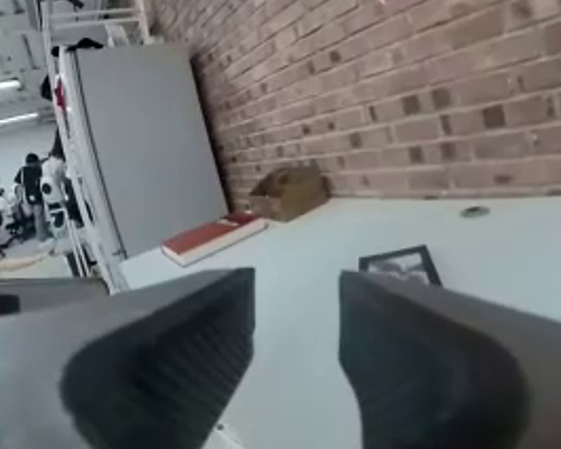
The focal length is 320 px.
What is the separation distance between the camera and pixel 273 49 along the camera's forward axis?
909mm

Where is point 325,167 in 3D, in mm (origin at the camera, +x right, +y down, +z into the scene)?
(137, -168, 948)

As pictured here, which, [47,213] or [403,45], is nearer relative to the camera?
[403,45]

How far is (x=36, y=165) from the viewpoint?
16.332 ft

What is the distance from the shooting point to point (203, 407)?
10.0cm

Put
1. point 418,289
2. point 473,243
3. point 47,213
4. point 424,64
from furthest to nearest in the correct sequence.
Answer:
point 47,213, point 424,64, point 473,243, point 418,289

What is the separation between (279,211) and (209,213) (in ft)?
2.099

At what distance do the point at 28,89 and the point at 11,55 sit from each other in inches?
29.03

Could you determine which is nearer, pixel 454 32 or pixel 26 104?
pixel 454 32

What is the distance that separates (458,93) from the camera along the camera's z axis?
54.2 cm

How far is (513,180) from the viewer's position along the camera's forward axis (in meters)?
0.536

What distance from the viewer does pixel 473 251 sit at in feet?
1.492

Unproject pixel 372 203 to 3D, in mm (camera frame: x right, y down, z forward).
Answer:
(240, -49, 825)

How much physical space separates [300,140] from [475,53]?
1.974 feet

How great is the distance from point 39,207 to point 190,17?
566.1 cm

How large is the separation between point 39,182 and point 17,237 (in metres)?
1.420

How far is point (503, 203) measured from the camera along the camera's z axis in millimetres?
553

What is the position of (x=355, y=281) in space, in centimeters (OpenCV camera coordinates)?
(2.6, 2.0, 11.3)

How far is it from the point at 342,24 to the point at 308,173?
423mm

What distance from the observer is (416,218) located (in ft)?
2.104

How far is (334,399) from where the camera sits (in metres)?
0.309

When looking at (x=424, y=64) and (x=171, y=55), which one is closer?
(x=424, y=64)

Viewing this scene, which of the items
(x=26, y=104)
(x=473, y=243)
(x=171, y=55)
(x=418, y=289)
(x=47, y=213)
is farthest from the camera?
(x=47, y=213)
